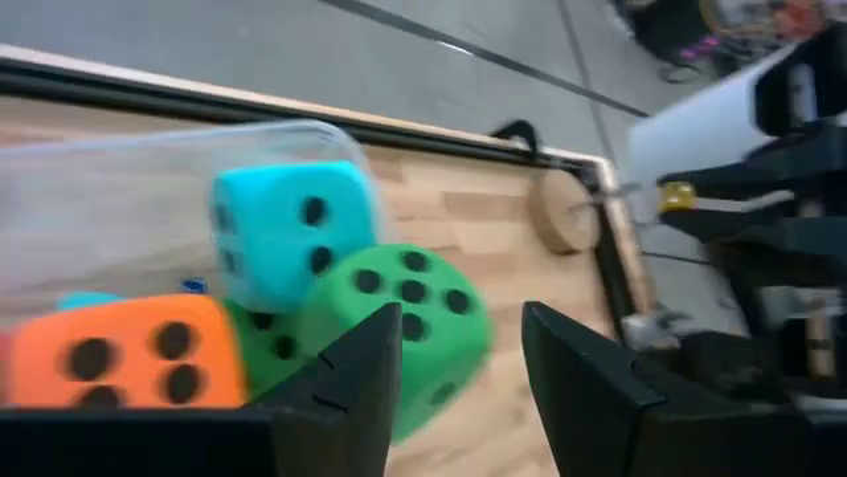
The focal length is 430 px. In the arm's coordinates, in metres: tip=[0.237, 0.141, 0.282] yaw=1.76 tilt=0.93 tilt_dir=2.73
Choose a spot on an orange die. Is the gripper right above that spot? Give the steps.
Orange die: pixel (142, 351)
Where the gripper would land: (208, 379)
Gap right in the picture ≈ -0.059 m
Gap up in the picture ≈ 0.000 m
Picture right, in the arm's axes = (cos(yaw), sin(yaw)) = (cos(1.76), sin(1.76)) = (-0.188, 0.982)
Picture up, in the arm's axes = (-sin(yaw), cos(yaw)) = (-0.982, -0.188)
Move = gap right * picture right + gap up * picture up = -0.059 * (-0.188, 0.982) + 0.000 * (-0.982, -0.188) = (0.011, -0.058) m
New position = tip + move = (0.237, 0.141) + (0.011, -0.058) = (0.248, 0.083) m
Length of the move = sqrt(0.011^2 + (-0.058)^2) = 0.059 m
Lined up (within 0.02 m)? 0.059 >= 0.02, so no
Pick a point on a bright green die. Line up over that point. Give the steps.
Bright green die: pixel (389, 273)
Where the gripper would land: (208, 379)
Gap right in the picture ≈ 0.038 m
Gap up in the picture ≈ 0.045 m
Picture right, in the arm's axes = (cos(yaw), sin(yaw)) = (cos(1.76), sin(1.76)) = (-0.188, 0.982)
Picture up, in the arm's axes = (-sin(yaw), cos(yaw)) = (-0.982, -0.188)
Move = gap right * picture right + gap up * picture up = 0.038 * (-0.188, 0.982) + 0.045 * (-0.982, -0.188) = (-0.051, 0.029) m
New position = tip + move = (0.237, 0.141) + (-0.051, 0.029) = (0.186, 0.170) m
Length of the move = sqrt((-0.051)^2 + 0.029^2) = 0.059 m
Lined up already (within 0.02 m)? 0.059 >= 0.02, so no
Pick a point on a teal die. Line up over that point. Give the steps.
Teal die: pixel (295, 219)
Where the gripper would land: (208, 379)
Gap right in the picture ≈ -0.004 m
Gap up in the picture ≈ 0.074 m
Picture right, in the arm's axes = (cos(yaw), sin(yaw)) = (cos(1.76), sin(1.76)) = (-0.188, 0.982)
Picture up, in the arm's axes = (-sin(yaw), cos(yaw)) = (-0.982, -0.188)
Move = gap right * picture right + gap up * picture up = -0.004 * (-0.188, 0.982) + 0.074 * (-0.982, -0.188) = (-0.072, -0.018) m
New position = tip + move = (0.237, 0.141) + (-0.072, -0.018) = (0.165, 0.123) m
Length of the move = sqrt((-0.072)^2 + (-0.018)^2) = 0.074 m
Lined up already (within 0.02 m)? 0.074 >= 0.02, so no
